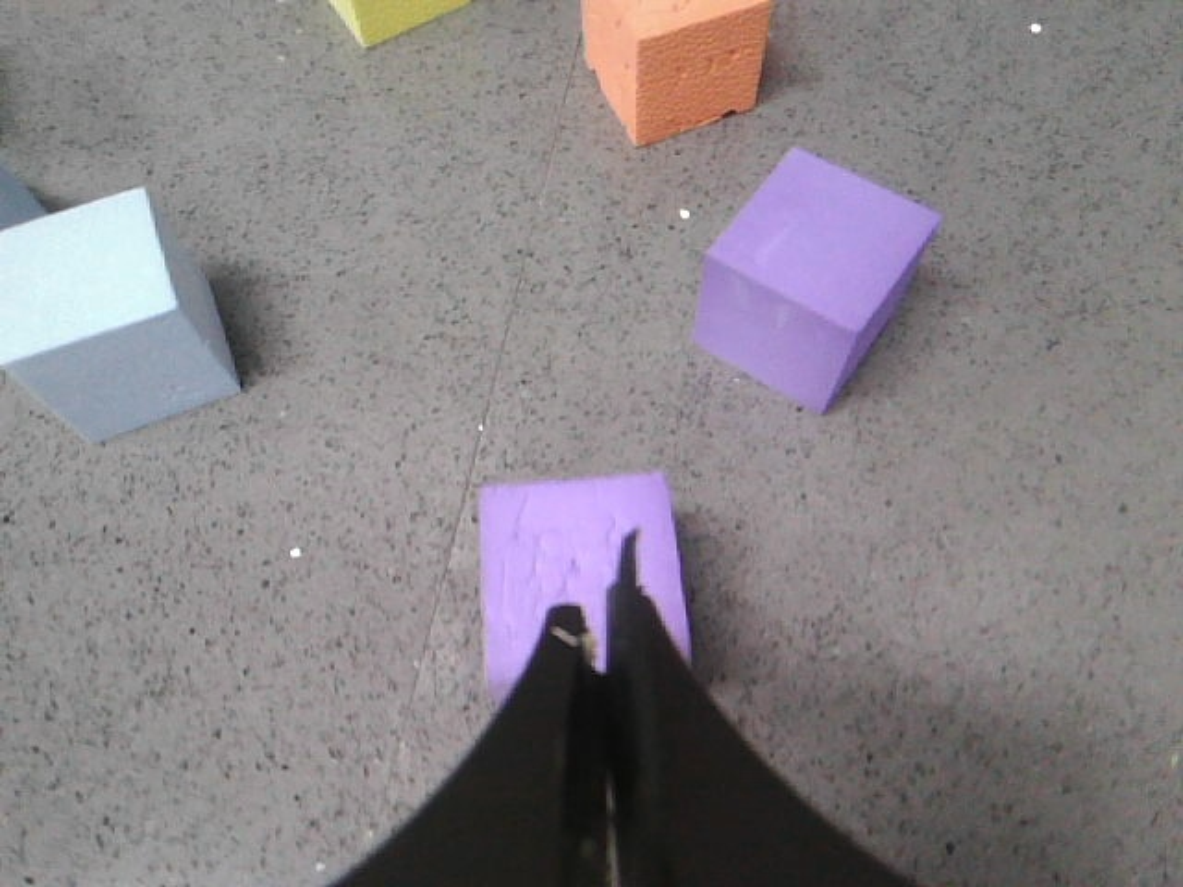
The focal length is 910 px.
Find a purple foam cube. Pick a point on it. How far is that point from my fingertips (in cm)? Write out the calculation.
Where the fingertips would meet: at (608, 671), depth ≈ 11.7 cm
Purple foam cube: at (810, 268), depth ≈ 31.0 cm
Forward = object depth - fingertip depth = 31.0 - 11.7 = 19.3 cm
Right of the fingertips ≈ 7.3 cm
Down from the fingertips ≈ -8.4 cm
Total distance = √(forward² + right² + down²) = √(19.3² + 7.3² + (-8.4)²) = 22.3 cm
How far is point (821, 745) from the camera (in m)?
0.297
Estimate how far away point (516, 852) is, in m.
0.065
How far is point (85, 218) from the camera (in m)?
0.324
